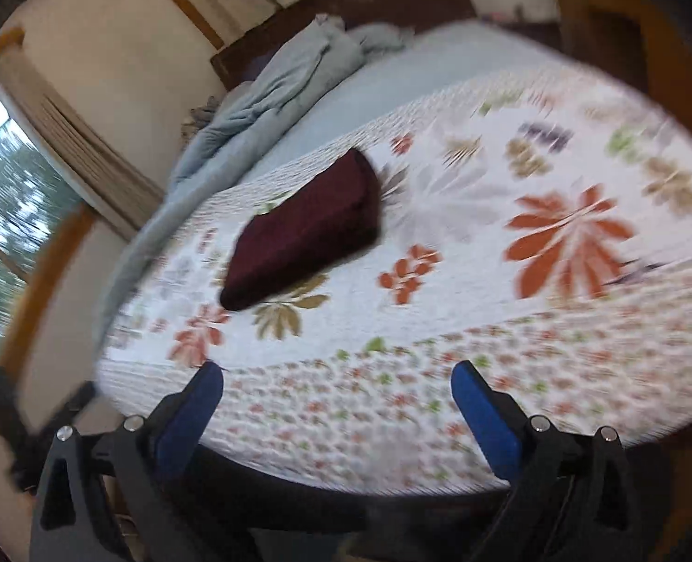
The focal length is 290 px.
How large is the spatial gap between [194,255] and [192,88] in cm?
182.7

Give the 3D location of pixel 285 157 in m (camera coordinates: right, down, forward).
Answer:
(-0.186, -0.380, 0.799)

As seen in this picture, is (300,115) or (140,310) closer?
(140,310)

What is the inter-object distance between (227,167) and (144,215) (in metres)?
0.975

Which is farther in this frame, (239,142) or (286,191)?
(239,142)

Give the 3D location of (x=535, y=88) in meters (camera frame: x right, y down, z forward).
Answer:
(0.434, -0.440, 0.422)

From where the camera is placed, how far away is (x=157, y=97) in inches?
57.53

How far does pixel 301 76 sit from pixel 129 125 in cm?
147.4

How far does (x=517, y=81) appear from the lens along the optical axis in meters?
0.472

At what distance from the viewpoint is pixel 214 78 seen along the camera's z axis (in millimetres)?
1524

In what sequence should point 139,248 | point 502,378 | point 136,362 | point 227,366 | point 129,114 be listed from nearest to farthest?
point 502,378 → point 227,366 → point 136,362 → point 139,248 → point 129,114

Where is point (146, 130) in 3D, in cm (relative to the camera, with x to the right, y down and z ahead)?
(-146.4, -112.5, 148.2)

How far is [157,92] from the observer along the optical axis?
4.734 feet

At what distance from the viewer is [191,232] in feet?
2.570

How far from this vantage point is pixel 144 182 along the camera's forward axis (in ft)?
4.608

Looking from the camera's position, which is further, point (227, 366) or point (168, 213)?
point (168, 213)

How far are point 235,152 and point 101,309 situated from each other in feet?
2.438

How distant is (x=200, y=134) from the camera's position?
0.971 m

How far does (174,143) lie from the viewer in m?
1.663

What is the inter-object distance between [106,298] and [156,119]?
161.8 centimetres

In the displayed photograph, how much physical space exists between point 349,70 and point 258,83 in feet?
1.348

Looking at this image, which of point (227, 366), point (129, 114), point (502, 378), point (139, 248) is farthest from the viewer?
point (129, 114)

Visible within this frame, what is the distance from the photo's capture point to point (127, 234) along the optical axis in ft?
4.342
